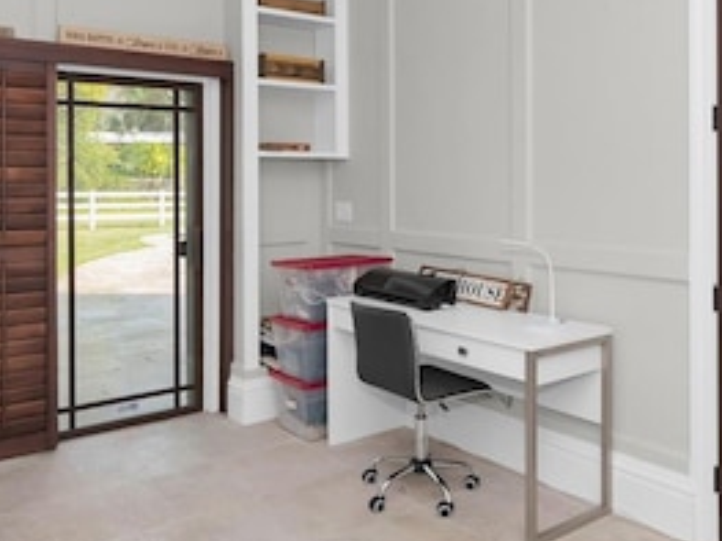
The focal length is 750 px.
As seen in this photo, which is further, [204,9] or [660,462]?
[204,9]

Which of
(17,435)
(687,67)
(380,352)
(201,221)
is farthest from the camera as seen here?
(201,221)

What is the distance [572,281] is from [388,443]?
1402 mm

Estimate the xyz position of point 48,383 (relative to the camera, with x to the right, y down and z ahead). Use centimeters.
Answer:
(-158, 56, 392)

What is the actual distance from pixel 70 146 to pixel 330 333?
5.77 ft

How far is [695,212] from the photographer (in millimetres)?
2806

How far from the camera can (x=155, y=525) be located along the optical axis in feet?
10.3

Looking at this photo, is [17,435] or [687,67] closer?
[687,67]

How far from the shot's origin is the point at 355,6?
14.9 feet

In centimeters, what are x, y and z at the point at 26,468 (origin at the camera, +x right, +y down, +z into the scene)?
(-162, 94, 377)

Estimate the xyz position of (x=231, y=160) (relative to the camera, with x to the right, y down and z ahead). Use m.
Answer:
(-0.75, -0.65, 4.38)

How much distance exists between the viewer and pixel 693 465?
2916 mm

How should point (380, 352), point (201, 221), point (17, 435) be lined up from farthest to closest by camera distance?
point (201, 221), point (17, 435), point (380, 352)

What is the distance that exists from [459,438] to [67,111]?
2750 mm

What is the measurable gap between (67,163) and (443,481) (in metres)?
2.60

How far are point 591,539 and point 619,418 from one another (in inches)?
19.9

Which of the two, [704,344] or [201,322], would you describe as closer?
[704,344]

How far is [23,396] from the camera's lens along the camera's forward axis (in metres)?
3.86

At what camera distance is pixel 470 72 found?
3796mm

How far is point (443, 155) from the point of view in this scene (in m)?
4.01

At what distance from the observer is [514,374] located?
296 cm

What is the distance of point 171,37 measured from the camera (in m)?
4.36

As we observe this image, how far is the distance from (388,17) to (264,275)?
1737 millimetres
